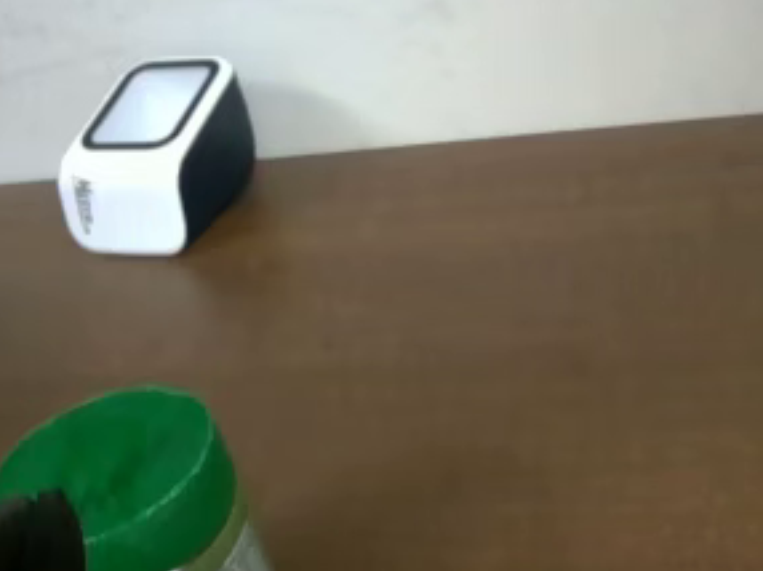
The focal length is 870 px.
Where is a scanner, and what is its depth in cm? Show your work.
Location: (156, 156)
Opposite edges: (65, 156), (254, 156)
Size in pixels = 254 − 65 = 189 px
True size ≈ 12.2 cm
Depth = focal length × true size / size in pixels = 870 × 12.2 / 189 = 56.2 cm
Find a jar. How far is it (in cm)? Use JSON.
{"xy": [142, 542], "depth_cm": 23.1}
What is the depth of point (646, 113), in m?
0.617
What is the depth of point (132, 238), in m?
0.539
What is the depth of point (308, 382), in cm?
41.1
